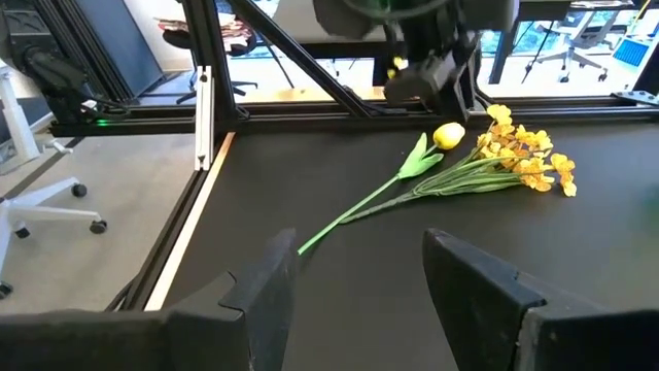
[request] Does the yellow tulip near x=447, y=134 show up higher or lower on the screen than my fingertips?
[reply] higher
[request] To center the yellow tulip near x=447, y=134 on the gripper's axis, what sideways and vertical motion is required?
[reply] right 15 cm, then down 4 cm
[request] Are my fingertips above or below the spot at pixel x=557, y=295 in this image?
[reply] above
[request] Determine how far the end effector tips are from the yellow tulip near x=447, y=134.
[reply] 41 cm
